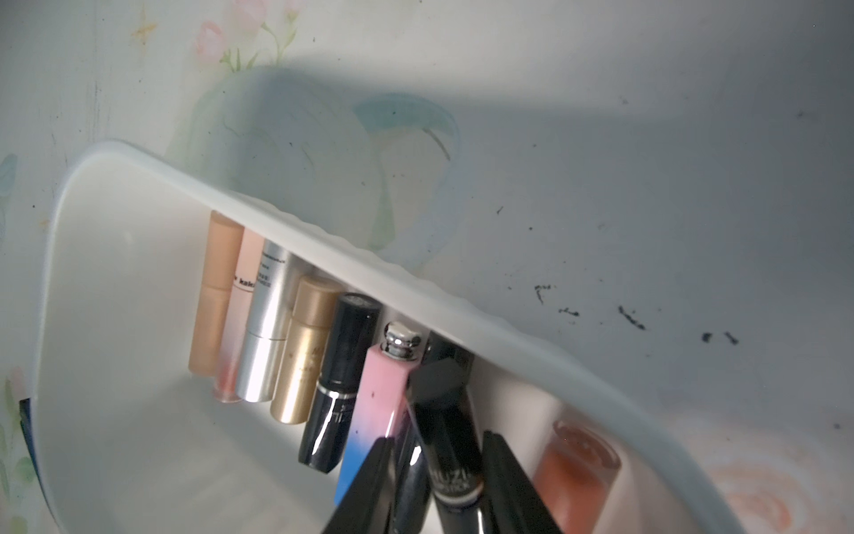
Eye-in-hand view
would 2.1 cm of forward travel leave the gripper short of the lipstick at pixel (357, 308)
yes
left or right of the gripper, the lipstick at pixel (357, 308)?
left
